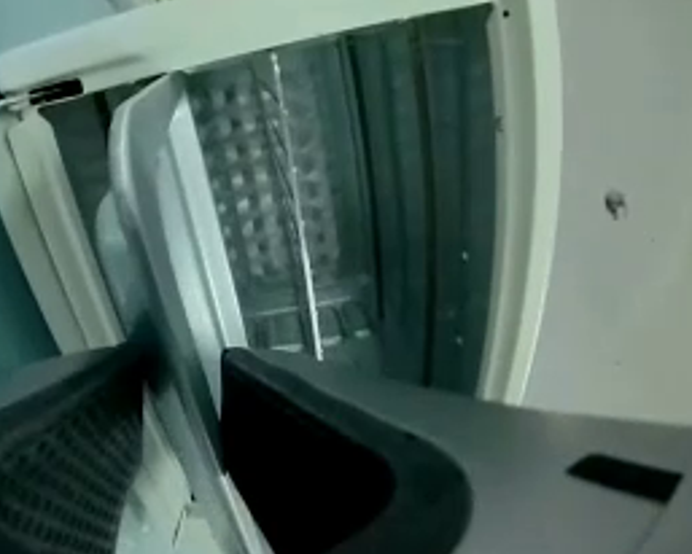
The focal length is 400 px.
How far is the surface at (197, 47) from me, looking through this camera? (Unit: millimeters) 130 millimeters
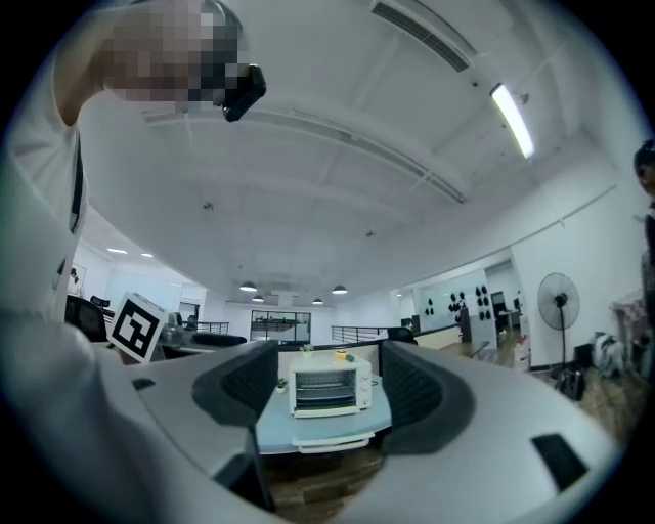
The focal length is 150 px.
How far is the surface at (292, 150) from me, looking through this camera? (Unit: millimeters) 1996 millimeters
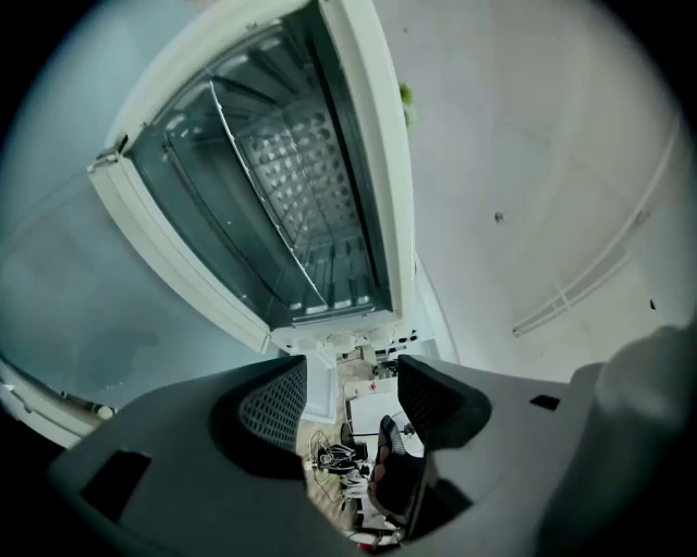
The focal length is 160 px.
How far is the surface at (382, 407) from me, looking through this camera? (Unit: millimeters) 2396 millimeters
